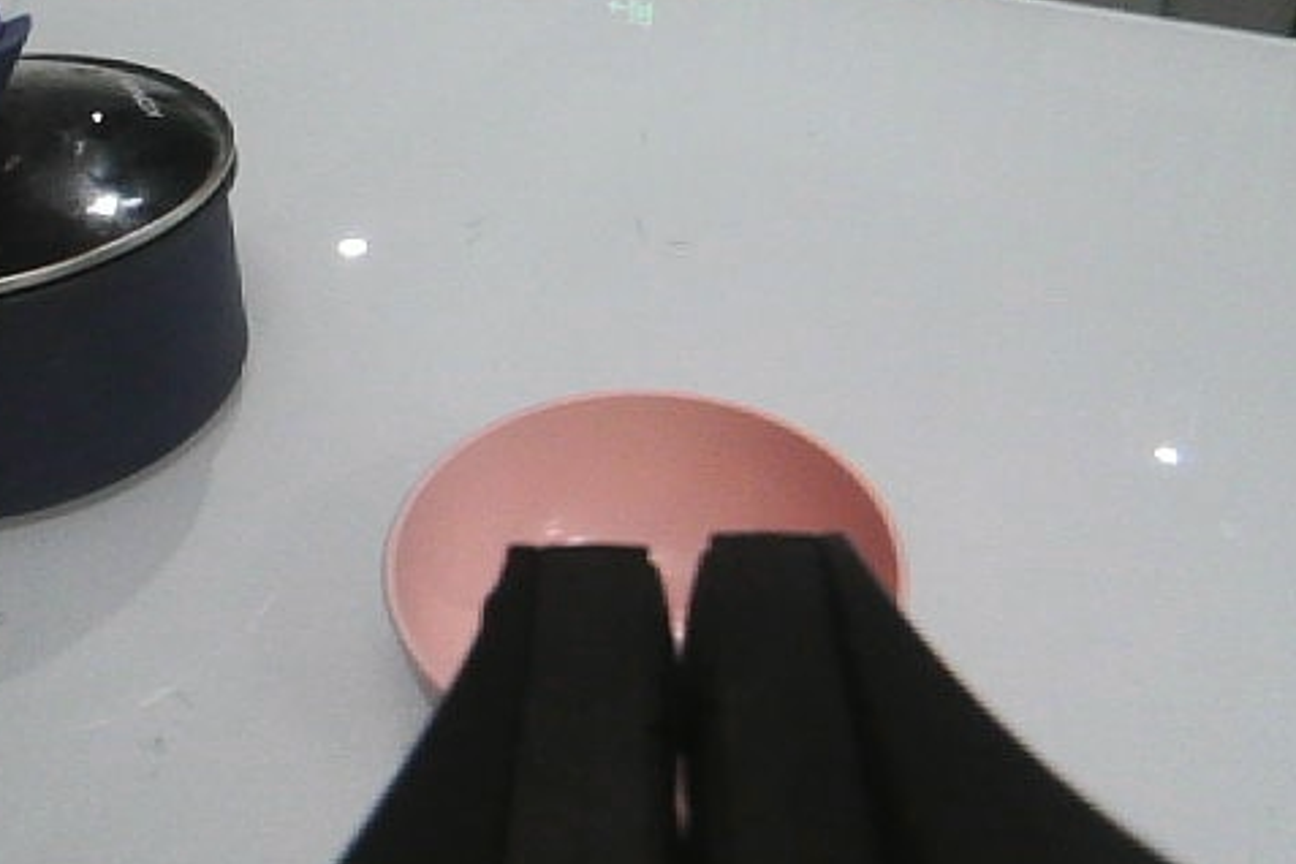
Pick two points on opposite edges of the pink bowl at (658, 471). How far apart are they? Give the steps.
Actual span ≈ 13.5 cm
Edge pixels: (387, 568), (856, 474)
Span in the image = √((856 − 387)² + (568 − 474)²) = 478 px
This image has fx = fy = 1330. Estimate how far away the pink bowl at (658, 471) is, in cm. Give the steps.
Depth = focal length × actual span ÷ span in the image = 1330 × 13.5 ÷ 478 = 37.6 cm
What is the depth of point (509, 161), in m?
0.657
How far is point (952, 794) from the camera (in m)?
0.077
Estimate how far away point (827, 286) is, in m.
0.568
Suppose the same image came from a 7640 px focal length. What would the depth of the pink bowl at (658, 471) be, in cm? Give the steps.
Depth = focal length × actual span ÷ span in the image = 7640 × 13.5 ÷ 478 = 215.8 cm
